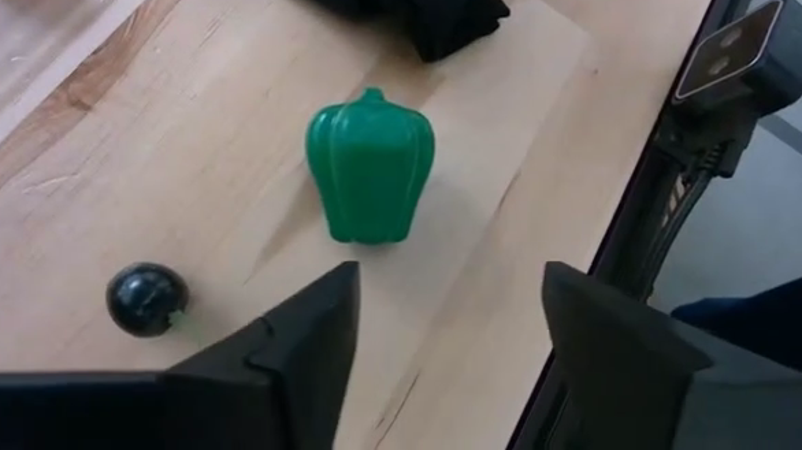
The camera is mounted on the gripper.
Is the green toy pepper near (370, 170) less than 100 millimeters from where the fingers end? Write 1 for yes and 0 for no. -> 1
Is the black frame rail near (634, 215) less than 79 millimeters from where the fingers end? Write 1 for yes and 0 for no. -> 0
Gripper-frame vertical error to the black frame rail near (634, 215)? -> 22 millimeters down
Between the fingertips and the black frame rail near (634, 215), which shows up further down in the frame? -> the fingertips
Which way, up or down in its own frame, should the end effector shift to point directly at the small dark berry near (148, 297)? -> down
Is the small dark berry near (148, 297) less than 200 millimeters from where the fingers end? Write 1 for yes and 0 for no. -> 1
